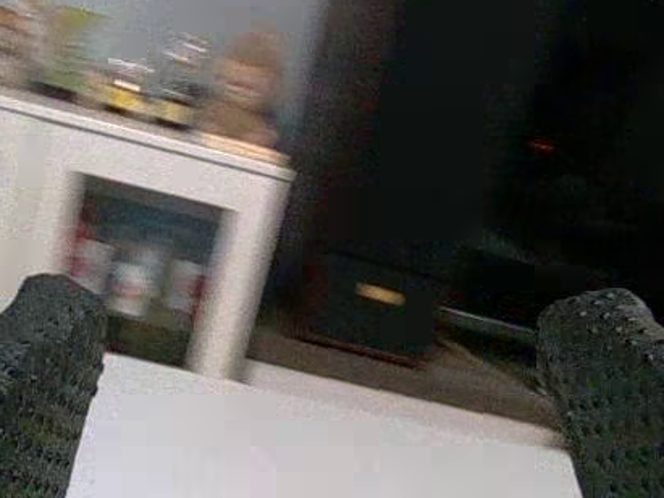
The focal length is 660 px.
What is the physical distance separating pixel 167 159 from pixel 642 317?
89.9 cm

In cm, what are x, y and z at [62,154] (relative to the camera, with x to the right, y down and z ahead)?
(-39.2, -13.7, 91.4)

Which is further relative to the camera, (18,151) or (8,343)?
(18,151)

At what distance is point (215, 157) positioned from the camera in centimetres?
93.5

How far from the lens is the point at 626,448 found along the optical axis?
8.1cm

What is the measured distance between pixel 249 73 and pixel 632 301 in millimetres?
1154

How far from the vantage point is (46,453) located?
75mm

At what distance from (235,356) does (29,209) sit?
37.9 centimetres

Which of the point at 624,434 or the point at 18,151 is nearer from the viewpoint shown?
the point at 624,434

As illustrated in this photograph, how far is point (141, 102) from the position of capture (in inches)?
46.78

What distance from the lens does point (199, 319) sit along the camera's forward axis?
1.00m

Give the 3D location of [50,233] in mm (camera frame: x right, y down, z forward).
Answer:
(-420, -23, 937)

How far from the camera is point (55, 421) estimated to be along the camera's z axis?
0.255 ft

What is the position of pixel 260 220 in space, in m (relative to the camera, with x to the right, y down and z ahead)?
(-0.108, -0.041, 0.961)

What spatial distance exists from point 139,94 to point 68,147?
0.31m

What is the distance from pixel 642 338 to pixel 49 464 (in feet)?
0.24

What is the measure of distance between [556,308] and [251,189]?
2.855 feet

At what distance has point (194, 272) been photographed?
101.0cm

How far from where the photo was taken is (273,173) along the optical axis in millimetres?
948

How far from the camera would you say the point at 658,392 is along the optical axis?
0.250 ft
